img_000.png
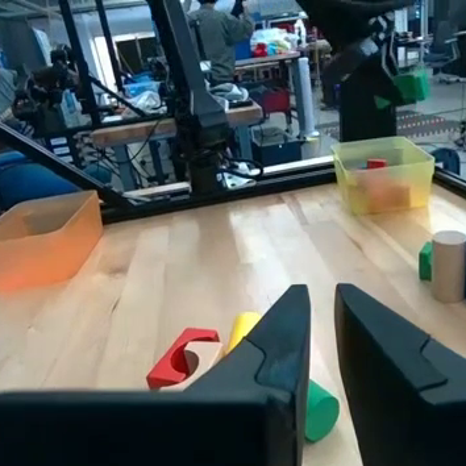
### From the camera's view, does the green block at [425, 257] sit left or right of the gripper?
Right

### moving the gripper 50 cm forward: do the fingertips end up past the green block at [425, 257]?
Yes

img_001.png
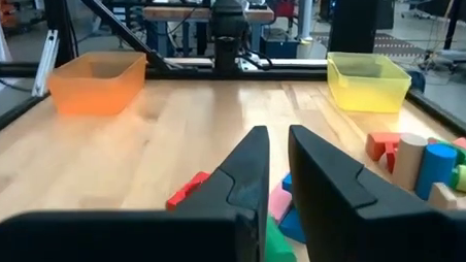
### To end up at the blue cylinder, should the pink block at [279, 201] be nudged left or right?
Right

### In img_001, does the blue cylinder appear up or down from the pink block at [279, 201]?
Up

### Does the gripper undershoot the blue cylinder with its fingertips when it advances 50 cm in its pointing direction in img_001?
No

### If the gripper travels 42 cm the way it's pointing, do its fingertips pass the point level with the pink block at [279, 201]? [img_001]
Yes

